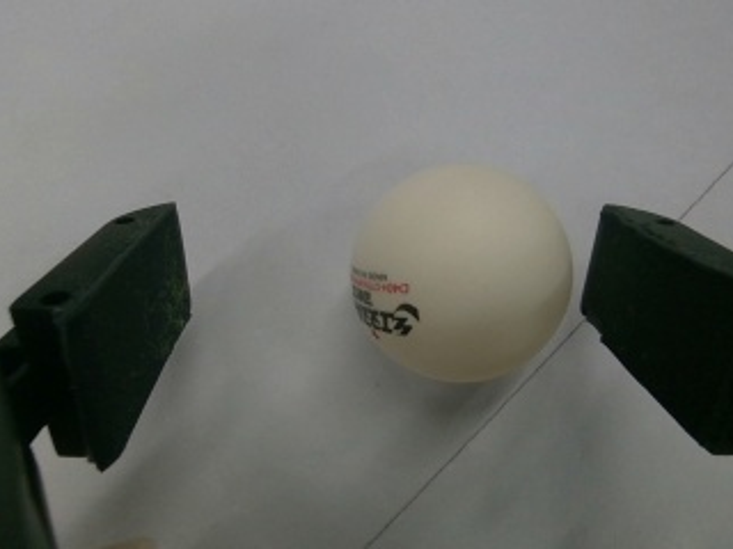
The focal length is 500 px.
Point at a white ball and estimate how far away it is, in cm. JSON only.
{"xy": [461, 259], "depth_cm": 7.6}
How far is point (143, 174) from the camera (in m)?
0.115
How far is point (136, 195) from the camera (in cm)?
11.3
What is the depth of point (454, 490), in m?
0.098
